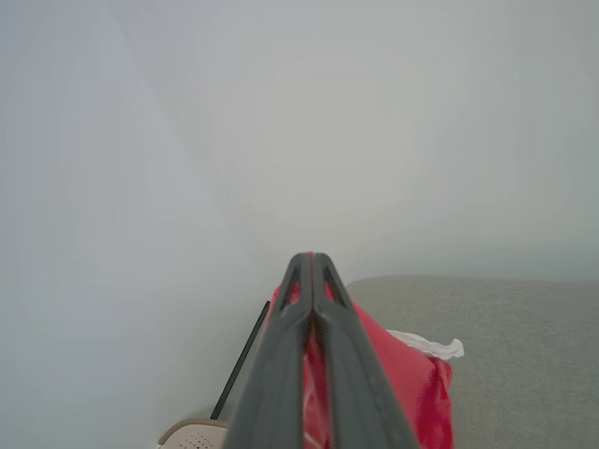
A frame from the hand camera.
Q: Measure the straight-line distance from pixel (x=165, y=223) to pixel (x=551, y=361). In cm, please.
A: approx. 61.3 centimeters
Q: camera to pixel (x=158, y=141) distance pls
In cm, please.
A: approx. 55.4 centimeters
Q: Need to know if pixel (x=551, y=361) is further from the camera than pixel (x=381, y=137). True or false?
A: false
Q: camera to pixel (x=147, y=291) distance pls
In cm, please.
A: approx. 57.8 centimeters
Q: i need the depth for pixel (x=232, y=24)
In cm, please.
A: approx. 45.7 centimeters
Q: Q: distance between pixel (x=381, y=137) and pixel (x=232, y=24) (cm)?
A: approx. 28.6 centimeters
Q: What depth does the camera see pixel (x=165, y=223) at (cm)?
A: approx. 58.4 centimeters
